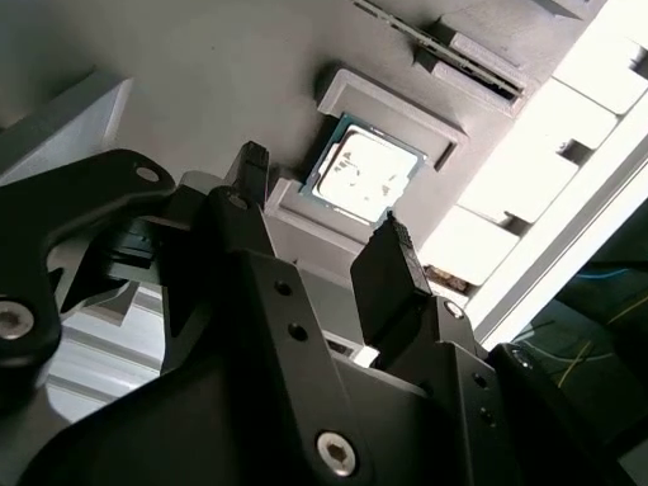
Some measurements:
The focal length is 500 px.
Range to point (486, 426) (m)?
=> 0.086 meters or so.
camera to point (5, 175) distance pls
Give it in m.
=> Depth: 0.111 meters.
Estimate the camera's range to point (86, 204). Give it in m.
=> It's 0.091 meters away.
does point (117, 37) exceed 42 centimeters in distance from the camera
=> no
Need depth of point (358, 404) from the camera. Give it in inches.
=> Looks like 3.3 inches.
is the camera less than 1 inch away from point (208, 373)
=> no
